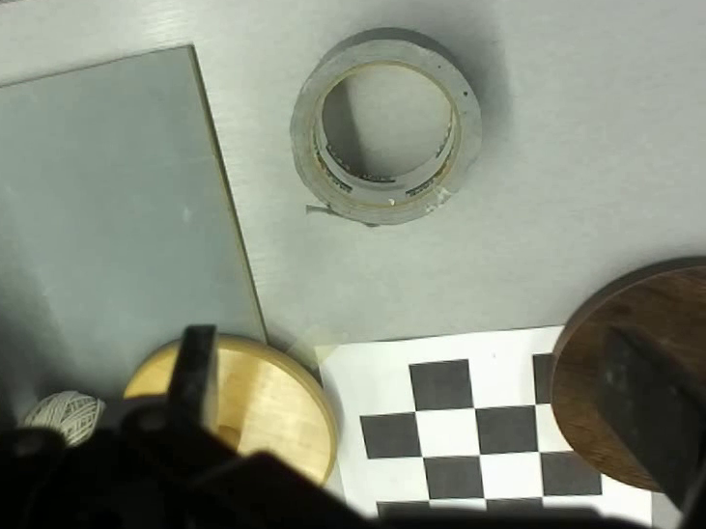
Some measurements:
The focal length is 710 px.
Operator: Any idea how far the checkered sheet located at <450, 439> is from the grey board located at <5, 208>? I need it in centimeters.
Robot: roughly 35 cm
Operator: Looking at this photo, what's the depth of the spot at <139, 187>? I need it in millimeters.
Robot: roughly 451 mm
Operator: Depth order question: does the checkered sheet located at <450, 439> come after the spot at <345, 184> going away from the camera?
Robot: yes
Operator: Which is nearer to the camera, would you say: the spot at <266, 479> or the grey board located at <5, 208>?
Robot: the spot at <266, 479>
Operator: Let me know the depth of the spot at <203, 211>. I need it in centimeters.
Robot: roughly 46 cm
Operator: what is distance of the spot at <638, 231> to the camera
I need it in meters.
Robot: roughly 0.45 m
